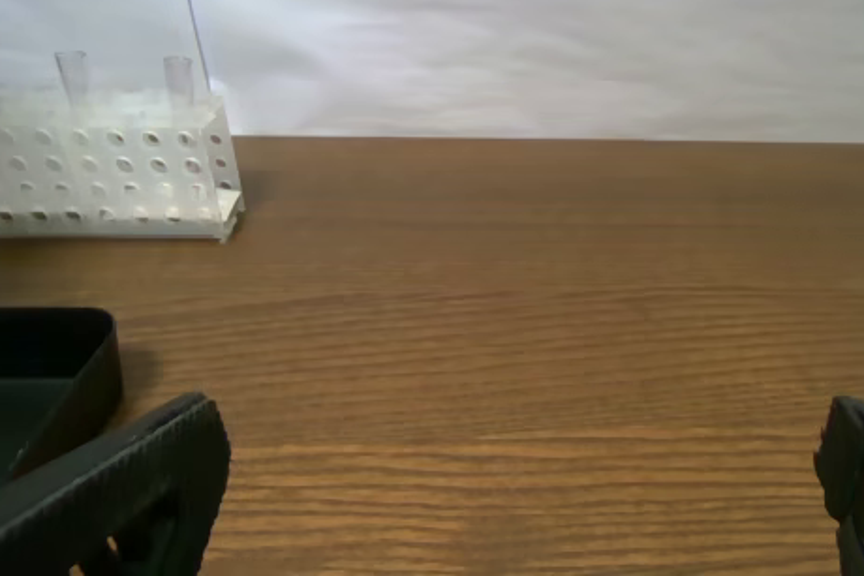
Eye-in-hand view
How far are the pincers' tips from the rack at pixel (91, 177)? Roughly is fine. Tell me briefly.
The gap is 17 inches.
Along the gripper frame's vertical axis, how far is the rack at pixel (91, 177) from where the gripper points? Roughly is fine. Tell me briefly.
Shift 3 inches down.
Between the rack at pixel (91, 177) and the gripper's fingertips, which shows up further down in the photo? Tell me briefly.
In the photo, the gripper's fingertips appear further down.
